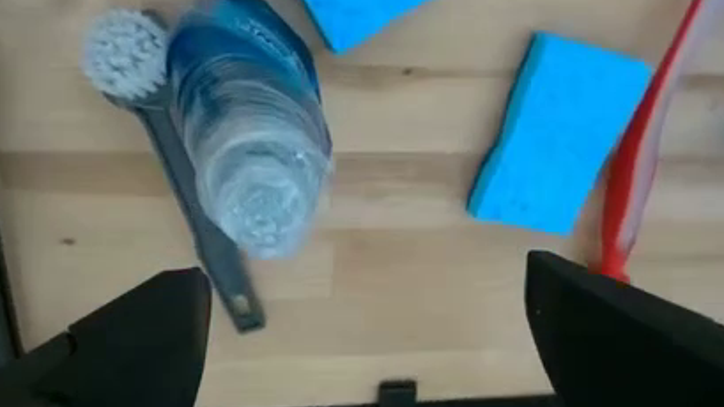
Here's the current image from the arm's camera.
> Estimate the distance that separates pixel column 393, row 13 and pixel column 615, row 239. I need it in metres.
The distance is about 0.193 metres.
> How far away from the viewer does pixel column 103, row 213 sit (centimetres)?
The depth is 30.2 centimetres.
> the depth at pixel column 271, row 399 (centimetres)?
Looks like 38.9 centimetres.
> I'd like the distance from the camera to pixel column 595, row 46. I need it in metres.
Estimated at 0.305 metres.
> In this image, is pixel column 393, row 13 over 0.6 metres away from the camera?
No
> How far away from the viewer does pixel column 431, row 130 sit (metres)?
Roughly 0.314 metres from the viewpoint.
